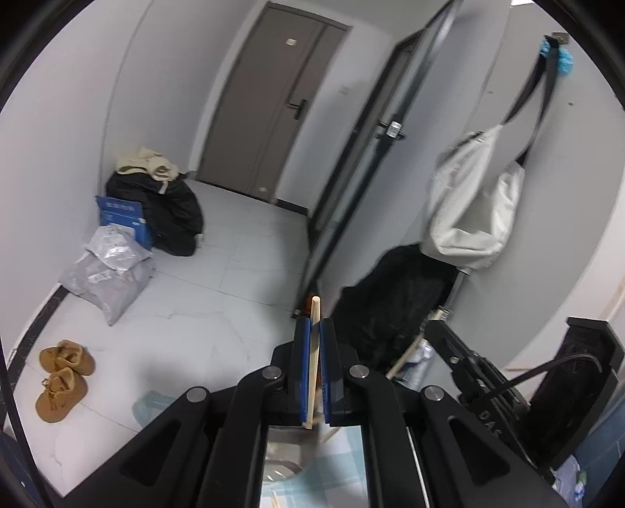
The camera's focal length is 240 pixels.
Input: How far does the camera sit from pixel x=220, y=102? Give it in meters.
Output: about 1.761 m
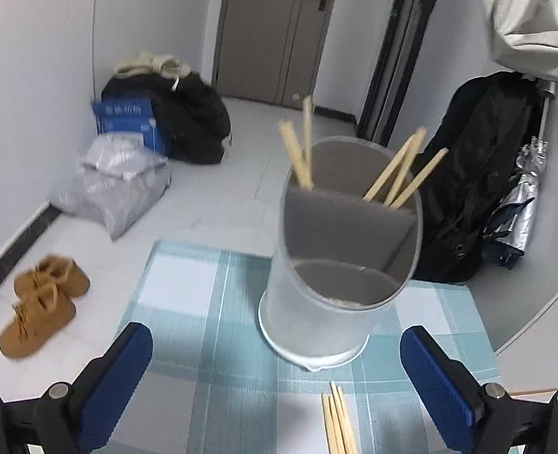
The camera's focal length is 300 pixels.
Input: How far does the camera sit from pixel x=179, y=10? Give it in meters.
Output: about 1.404 m
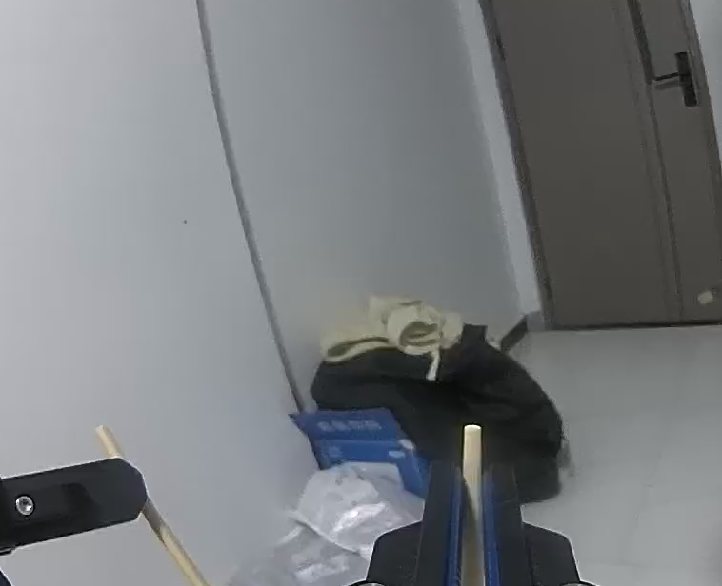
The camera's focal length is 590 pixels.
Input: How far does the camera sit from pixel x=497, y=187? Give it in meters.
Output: about 2.422 m
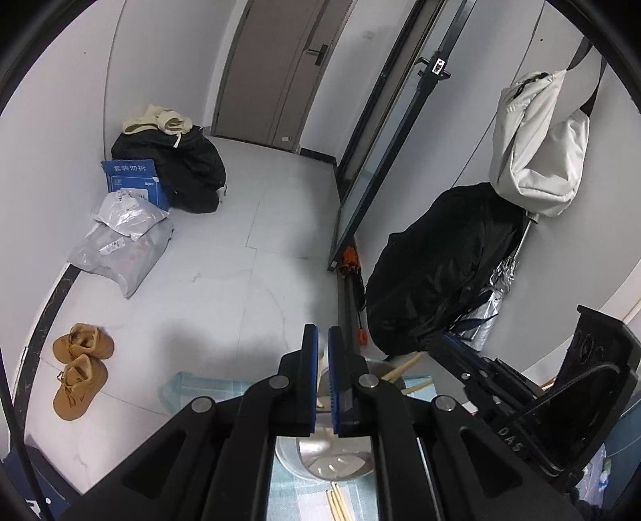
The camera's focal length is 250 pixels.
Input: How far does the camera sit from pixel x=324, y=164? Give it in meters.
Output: about 2.180 m
